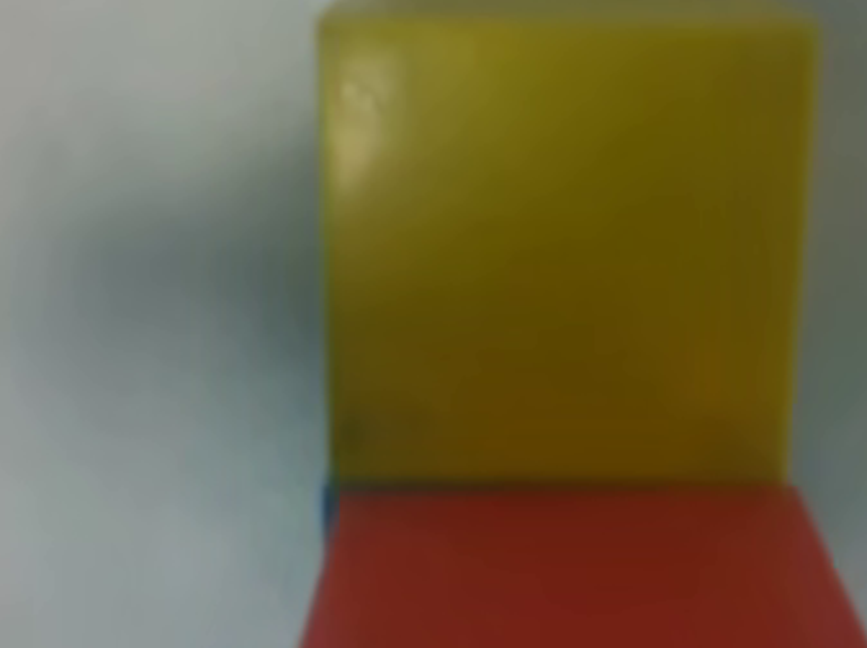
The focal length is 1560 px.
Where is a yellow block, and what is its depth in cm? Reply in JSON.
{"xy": [564, 168], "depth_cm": 12.7}
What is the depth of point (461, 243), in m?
0.129
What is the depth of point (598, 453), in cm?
13.7
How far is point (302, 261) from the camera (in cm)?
16.5
